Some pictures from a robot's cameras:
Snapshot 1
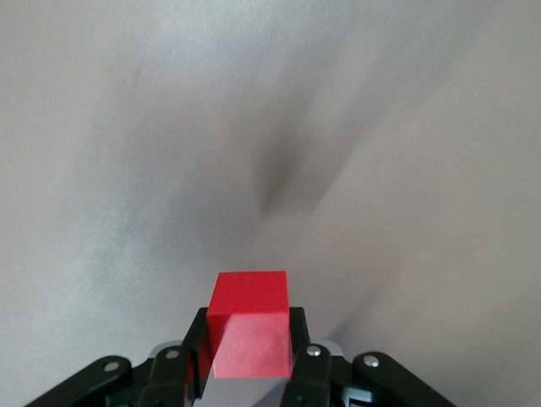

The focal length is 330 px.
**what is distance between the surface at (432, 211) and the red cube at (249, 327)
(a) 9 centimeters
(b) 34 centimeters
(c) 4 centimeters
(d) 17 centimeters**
(d) 17 centimeters

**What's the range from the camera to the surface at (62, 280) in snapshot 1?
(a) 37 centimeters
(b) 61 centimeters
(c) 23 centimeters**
(c) 23 centimeters

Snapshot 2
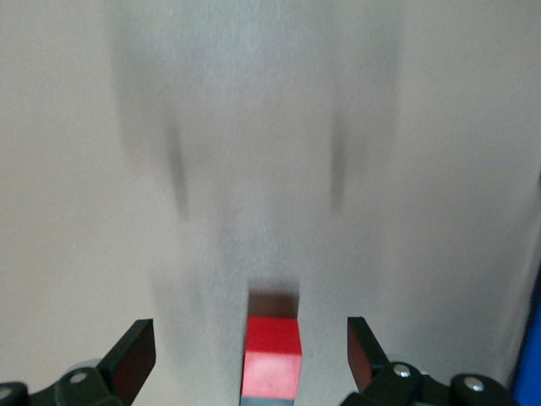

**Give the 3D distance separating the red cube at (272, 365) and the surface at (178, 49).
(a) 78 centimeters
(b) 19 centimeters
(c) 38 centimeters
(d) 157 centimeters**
(b) 19 centimeters

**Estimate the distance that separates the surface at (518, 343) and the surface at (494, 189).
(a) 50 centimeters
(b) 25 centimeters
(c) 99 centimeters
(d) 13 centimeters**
(d) 13 centimeters

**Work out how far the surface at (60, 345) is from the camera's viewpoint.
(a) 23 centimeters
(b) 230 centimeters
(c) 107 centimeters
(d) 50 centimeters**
(a) 23 centimeters

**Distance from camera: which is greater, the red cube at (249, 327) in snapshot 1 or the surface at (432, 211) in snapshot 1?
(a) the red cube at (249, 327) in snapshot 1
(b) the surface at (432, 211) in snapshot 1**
(b) the surface at (432, 211) in snapshot 1

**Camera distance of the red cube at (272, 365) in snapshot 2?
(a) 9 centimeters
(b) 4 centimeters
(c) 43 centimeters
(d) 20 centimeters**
(d) 20 centimeters

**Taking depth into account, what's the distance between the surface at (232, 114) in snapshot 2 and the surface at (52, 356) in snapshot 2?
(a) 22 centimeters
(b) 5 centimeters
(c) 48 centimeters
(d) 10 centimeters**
(a) 22 centimeters

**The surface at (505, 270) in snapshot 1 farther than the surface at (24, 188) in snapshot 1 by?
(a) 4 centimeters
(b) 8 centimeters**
(b) 8 centimeters

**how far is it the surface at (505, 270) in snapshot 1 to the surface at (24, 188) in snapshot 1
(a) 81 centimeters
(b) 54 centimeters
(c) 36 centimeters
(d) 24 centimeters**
(c) 36 centimeters

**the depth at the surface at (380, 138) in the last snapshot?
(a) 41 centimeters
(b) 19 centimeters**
(b) 19 centimeters

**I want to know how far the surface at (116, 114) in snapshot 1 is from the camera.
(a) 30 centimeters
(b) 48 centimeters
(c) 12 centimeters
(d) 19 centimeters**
(d) 19 centimeters

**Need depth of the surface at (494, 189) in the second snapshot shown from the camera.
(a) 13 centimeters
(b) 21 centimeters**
(b) 21 centimeters

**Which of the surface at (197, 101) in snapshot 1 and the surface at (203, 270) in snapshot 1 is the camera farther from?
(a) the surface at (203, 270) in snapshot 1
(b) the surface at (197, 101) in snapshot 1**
(a) the surface at (203, 270) in snapshot 1

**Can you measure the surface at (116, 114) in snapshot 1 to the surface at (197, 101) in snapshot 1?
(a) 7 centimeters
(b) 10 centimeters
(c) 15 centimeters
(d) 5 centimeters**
(d) 5 centimeters

